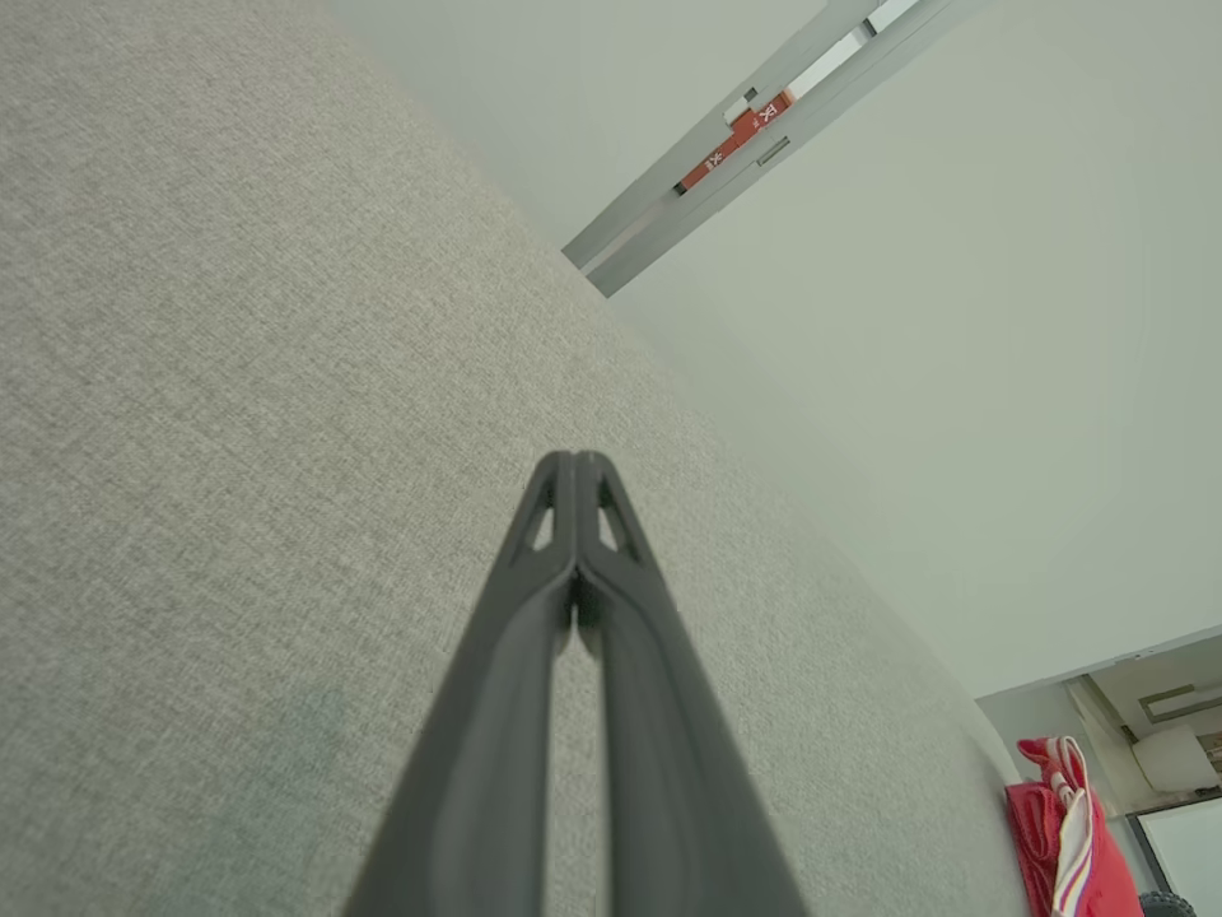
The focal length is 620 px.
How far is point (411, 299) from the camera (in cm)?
24.8
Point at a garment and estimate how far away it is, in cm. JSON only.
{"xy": [1078, 880], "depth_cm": 40.9}
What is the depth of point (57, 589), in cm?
12.5
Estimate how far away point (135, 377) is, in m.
0.16
